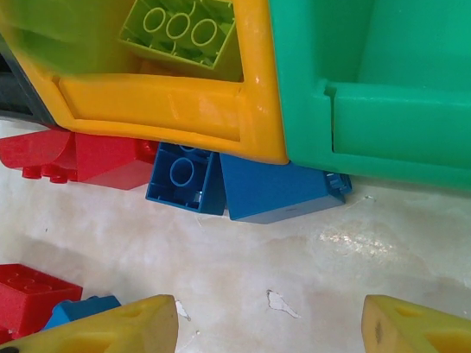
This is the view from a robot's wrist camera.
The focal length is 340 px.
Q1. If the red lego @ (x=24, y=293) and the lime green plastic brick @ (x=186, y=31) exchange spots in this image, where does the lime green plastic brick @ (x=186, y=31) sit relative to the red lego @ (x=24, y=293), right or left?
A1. Left.

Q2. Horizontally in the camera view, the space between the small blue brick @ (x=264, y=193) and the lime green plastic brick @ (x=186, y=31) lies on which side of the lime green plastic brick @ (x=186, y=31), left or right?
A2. Right.

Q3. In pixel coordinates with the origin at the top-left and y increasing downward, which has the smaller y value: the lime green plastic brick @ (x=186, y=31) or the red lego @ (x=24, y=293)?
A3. The lime green plastic brick.

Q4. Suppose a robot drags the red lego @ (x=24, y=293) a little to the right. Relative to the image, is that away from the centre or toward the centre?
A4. Toward the centre.

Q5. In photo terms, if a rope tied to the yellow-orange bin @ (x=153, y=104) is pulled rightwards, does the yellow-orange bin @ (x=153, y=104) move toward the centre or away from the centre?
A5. Toward the centre.

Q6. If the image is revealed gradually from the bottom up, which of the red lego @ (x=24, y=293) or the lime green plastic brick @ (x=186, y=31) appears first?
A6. The red lego.

